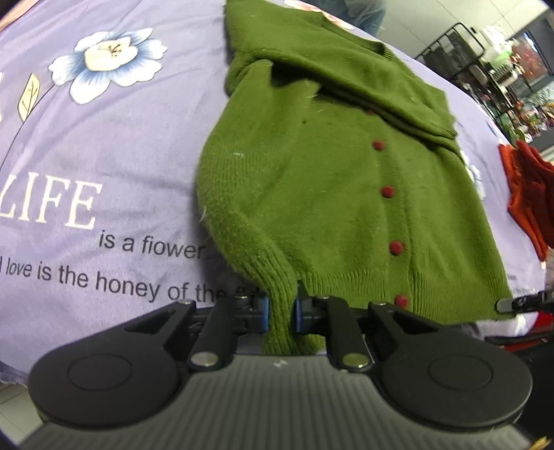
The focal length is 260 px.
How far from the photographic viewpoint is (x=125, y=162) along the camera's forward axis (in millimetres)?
186

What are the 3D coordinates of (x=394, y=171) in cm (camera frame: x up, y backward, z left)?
(6.6, -30.1, -14.6)

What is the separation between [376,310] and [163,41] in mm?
355

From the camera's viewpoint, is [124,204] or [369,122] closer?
[124,204]

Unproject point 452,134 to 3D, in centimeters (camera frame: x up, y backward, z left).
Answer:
(16.9, -38.6, -32.6)

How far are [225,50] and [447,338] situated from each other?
0.361m

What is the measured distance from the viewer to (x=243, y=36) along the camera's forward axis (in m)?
0.258

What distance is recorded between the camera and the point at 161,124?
0.211m

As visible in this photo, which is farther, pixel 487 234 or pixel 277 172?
pixel 487 234

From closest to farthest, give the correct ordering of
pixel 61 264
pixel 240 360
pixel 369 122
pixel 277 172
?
1. pixel 240 360
2. pixel 61 264
3. pixel 277 172
4. pixel 369 122

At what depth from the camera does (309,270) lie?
0.211 meters

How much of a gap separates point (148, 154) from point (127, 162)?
0.067 ft

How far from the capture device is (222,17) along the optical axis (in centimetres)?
29.8

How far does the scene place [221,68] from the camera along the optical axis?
0.264m

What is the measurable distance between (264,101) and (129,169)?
14.6cm

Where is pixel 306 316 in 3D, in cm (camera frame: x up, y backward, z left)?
(-3.8, -10.0, -1.1)

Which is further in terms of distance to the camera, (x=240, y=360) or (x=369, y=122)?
(x=369, y=122)

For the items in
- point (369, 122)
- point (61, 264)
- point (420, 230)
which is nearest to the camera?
point (61, 264)

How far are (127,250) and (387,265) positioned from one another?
239 mm

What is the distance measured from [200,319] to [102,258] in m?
0.126

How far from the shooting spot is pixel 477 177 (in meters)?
0.444

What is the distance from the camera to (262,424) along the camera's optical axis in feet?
0.131

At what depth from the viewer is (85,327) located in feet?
0.449
